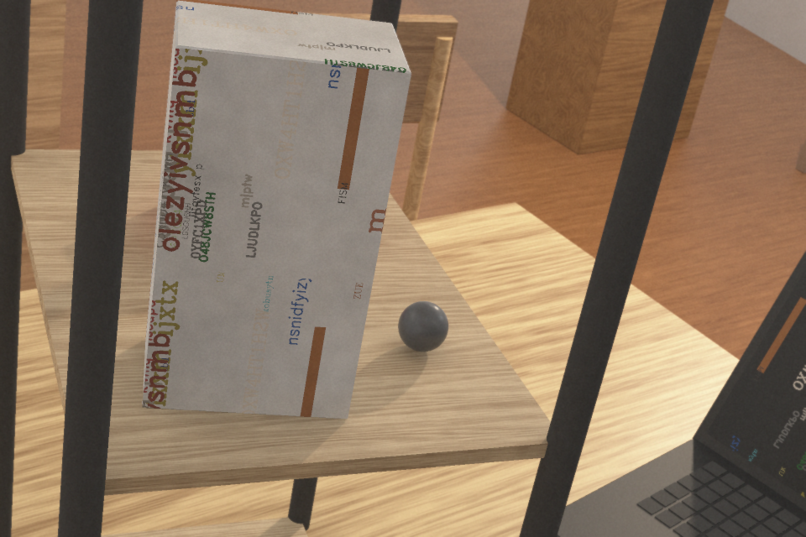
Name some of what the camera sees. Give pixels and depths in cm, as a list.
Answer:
- box (269,208): 55.2 cm

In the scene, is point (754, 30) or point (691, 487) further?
point (754, 30)

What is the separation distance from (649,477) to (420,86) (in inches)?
43.47

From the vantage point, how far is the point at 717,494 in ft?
3.73

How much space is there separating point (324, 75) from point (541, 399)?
29.87 inches

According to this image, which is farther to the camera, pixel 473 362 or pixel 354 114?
pixel 473 362

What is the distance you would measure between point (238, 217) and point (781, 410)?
74.7 centimetres

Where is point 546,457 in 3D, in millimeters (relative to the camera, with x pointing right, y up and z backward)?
(67, -89, -626)

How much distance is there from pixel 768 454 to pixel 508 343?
0.28 m

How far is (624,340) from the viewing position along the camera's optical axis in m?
1.36

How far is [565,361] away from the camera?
130.8 centimetres

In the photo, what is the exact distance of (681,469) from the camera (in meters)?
1.16

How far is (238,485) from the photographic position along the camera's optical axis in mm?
1058

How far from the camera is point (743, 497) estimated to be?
113.6 cm

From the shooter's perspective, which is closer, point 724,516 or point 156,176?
point 156,176

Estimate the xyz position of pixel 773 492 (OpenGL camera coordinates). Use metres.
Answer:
(0.321, -0.195, -1.152)

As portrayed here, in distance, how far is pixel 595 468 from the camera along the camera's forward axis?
116.0 centimetres

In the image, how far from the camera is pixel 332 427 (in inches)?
23.85
